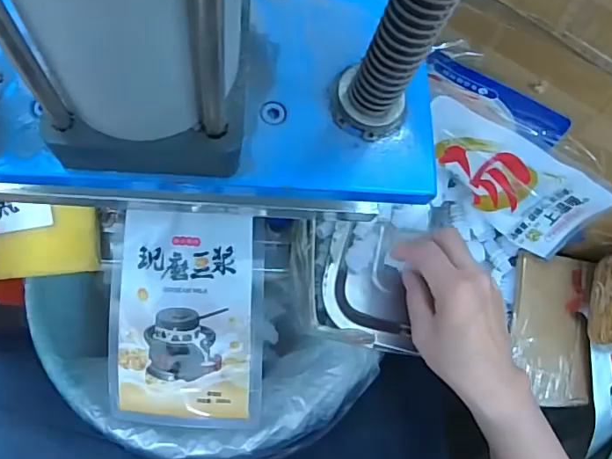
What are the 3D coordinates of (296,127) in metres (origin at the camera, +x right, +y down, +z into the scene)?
(-0.004, -0.042, 0.220)

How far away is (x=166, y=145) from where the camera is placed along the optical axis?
18.6 centimetres

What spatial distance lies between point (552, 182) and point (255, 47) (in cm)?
24.5

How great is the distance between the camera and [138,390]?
0.359 m

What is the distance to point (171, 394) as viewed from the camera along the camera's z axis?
0.361 m

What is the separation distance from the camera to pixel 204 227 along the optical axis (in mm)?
381

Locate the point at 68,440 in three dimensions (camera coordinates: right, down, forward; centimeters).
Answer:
(-22.2, 20.9, 45.9)

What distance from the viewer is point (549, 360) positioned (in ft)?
1.365

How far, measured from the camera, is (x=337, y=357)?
52.5cm

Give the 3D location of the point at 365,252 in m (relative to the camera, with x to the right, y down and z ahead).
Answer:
(0.048, 0.019, 0.429)

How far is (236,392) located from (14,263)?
20.5cm

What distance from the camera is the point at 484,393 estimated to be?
346mm

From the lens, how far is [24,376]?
1.571 ft

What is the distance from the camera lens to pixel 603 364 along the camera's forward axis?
0.416 meters

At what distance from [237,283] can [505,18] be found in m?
0.247
